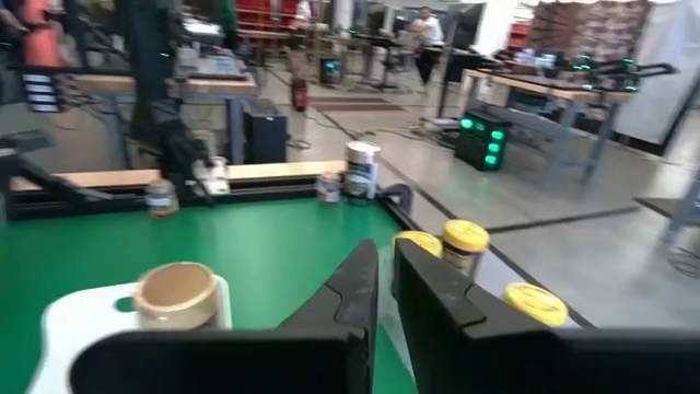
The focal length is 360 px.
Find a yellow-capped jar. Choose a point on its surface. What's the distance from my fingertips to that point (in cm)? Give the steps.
Where the fingertips would meet: at (382, 254), depth: about 10.9 cm
Yellow-capped jar: at (465, 235), depth: about 39.2 cm
Ahead = object depth - fingertip depth = 39.2 - 10.9 = 28.3 cm
Right of the fingertips: about 11.9 cm
Down from the fingertips: about 2.8 cm
Straight-line distance = sqrt(ahead^2 + right^2 + down^2) = sqrt(28.3^2 + 11.9^2 + 2.8^2) = 30.8 cm
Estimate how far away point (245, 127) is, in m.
2.41
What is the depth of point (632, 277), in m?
2.01
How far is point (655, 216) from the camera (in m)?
2.82
